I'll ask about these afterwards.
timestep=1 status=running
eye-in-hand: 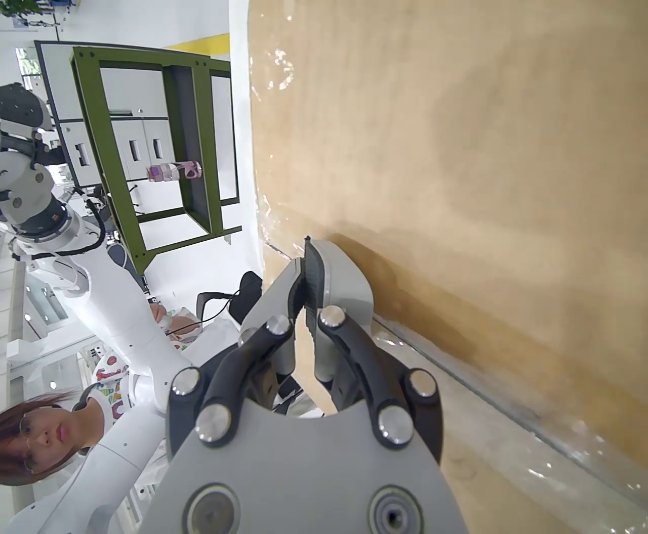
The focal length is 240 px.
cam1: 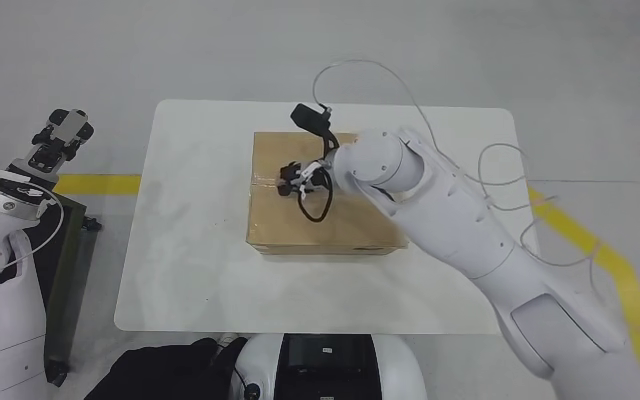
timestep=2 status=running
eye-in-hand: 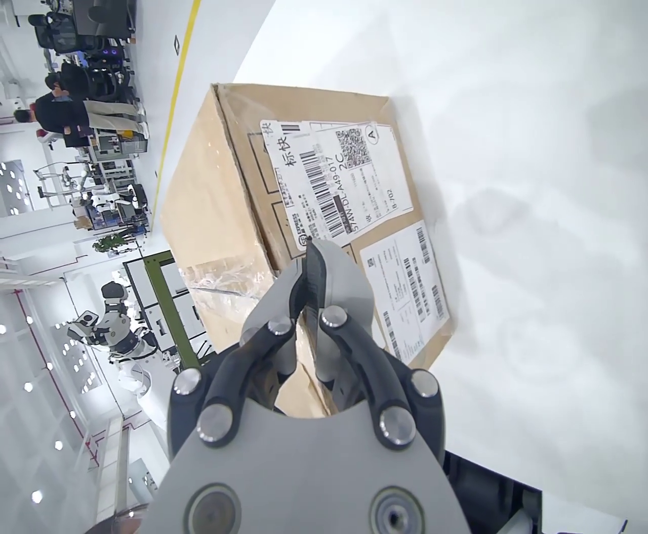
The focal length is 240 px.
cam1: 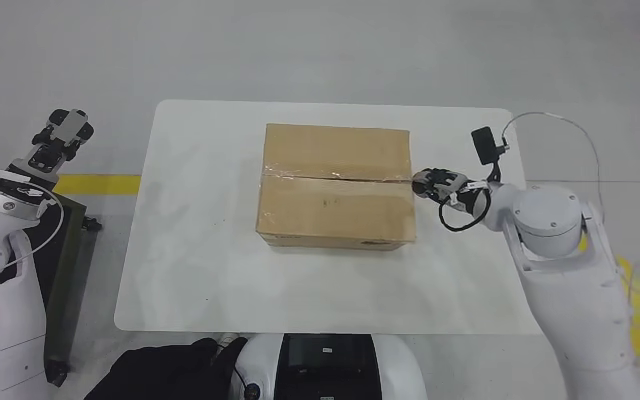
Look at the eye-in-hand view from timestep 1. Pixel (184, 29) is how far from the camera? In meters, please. 1.53
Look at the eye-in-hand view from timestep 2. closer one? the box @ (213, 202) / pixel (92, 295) box @ (213, 202)
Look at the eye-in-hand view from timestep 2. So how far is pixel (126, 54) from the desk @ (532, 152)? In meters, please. 5.05
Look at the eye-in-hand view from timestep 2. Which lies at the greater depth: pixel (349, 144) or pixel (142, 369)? pixel (142, 369)
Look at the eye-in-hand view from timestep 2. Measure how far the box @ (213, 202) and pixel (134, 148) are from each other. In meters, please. 4.80
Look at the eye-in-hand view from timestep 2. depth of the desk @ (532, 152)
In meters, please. 0.15
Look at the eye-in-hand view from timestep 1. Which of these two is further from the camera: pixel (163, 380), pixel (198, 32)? pixel (198, 32)
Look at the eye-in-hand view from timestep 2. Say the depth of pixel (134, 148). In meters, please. 3.71
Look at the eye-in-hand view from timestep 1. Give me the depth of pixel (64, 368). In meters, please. 3.96
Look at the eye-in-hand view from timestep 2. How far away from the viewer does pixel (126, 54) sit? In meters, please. 3.20
